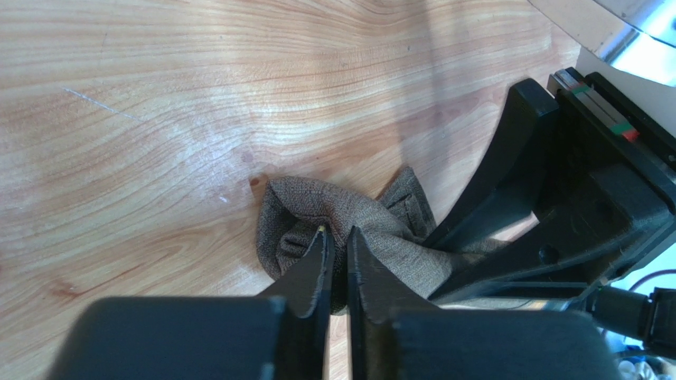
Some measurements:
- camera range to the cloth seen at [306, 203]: 6.1 in
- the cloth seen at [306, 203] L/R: left
